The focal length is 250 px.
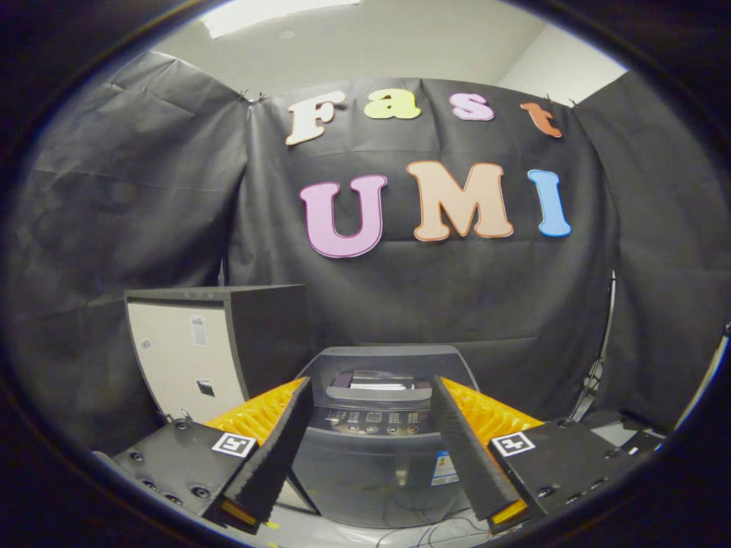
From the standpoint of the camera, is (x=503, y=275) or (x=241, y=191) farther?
(x=241, y=191)

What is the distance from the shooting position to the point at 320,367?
20.92 inches

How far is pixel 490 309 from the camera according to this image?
716 millimetres

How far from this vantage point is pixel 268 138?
86.1 centimetres

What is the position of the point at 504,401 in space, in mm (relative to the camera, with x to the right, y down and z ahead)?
(502, 529, 689)

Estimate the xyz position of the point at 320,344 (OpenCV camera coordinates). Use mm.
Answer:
(-156, 272, 806)

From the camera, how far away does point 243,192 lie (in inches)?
33.05

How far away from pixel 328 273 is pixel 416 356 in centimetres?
41.2

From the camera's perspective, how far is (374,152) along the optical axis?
792 millimetres

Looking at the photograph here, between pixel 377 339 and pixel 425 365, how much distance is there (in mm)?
270

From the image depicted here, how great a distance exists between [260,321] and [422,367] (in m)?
0.36

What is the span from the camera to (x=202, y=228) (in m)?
0.71

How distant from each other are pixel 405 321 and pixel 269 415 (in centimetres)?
69.2

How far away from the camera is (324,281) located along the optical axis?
80.6 centimetres

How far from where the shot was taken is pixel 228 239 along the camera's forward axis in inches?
32.95

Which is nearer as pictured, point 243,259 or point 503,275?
point 503,275

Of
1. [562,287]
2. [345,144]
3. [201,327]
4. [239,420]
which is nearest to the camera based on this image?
[239,420]
